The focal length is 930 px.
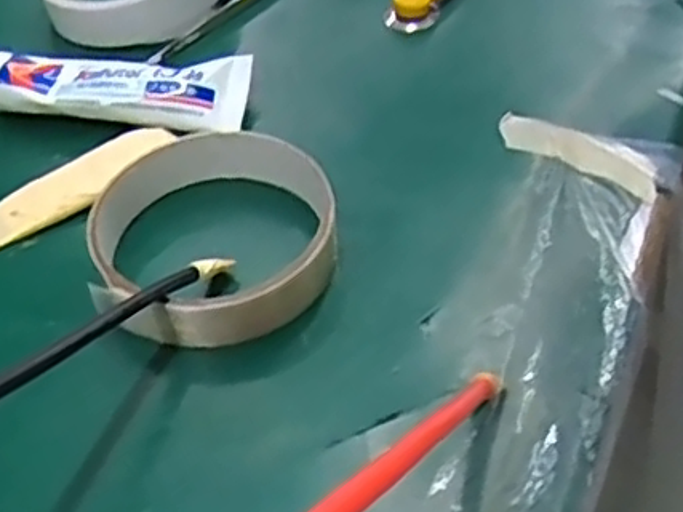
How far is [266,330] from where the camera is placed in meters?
0.302

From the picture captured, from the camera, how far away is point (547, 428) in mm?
258

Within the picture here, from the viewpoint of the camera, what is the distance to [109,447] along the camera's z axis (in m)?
0.273

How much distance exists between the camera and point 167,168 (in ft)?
1.097

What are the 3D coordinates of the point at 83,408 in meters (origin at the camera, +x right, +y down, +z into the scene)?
(-0.078, 0.047, 0.280)

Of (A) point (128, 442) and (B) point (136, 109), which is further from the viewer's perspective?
(B) point (136, 109)

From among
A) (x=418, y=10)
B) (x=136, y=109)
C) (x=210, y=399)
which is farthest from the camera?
(x=418, y=10)

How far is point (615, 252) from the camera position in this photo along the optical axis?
0.310m

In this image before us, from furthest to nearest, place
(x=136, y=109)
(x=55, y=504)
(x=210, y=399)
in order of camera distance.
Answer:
(x=136, y=109) → (x=210, y=399) → (x=55, y=504)

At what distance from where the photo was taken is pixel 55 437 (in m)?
0.274

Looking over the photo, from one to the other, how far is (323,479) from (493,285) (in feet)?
0.267

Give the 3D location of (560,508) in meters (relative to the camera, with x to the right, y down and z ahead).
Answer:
(0.057, 0.066, 0.249)

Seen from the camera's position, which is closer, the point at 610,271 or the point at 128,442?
the point at 128,442

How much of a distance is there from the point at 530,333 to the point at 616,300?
41 millimetres

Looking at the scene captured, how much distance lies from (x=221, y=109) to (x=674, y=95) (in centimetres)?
17.5

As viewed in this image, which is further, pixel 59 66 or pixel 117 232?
pixel 59 66

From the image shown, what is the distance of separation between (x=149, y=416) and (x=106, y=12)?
0.206 metres

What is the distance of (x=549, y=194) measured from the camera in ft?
1.070

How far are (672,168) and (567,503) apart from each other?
0.140 metres

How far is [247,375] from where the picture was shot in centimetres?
29.4

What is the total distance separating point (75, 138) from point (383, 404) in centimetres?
17.4

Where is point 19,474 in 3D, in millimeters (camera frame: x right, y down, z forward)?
(-94, 64, 267)

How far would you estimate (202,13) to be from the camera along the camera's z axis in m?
0.413
